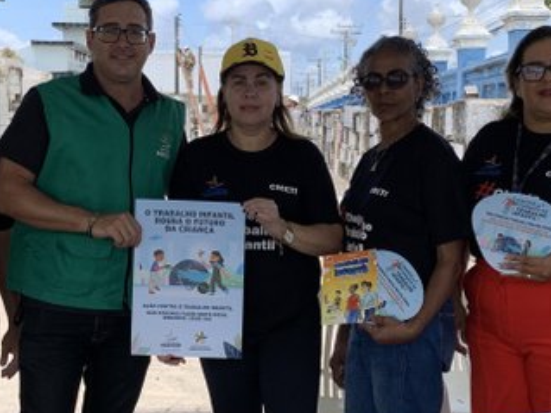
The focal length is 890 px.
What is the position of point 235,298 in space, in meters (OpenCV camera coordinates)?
(-0.13, 0.28, 2.81)

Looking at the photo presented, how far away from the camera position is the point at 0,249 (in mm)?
3462

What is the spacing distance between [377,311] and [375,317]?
40 mm

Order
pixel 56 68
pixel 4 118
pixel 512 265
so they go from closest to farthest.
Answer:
pixel 512 265 → pixel 4 118 → pixel 56 68

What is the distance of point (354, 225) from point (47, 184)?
1.07 meters

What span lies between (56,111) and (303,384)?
1269 mm

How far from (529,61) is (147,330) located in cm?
149

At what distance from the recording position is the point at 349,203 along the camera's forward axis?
3.14 meters

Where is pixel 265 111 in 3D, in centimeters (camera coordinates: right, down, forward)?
(-4, -32, 299)

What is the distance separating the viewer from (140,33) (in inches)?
122

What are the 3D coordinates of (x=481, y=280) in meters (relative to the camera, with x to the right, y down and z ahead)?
(0.66, 0.24, 2.89)

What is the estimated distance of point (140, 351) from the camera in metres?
2.86

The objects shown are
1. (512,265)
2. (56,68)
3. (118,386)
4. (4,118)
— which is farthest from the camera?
(56,68)

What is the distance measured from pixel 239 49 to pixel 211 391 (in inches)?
47.5

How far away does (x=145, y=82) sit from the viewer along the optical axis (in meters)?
3.25

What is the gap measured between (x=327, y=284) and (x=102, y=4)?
49.7 inches

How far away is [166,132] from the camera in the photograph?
126 inches

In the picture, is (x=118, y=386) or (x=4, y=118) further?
(x=4, y=118)

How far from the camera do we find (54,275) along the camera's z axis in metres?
3.04

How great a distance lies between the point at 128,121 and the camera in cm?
313

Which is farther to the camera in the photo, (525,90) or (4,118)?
(4,118)

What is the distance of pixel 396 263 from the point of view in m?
2.76
